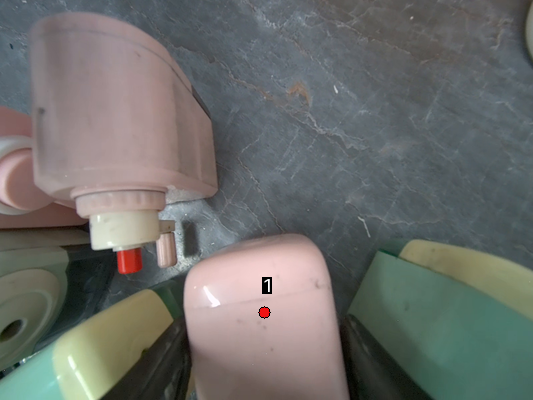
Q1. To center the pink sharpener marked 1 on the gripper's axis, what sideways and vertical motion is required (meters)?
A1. 0.001 m to the left, then 0.025 m up

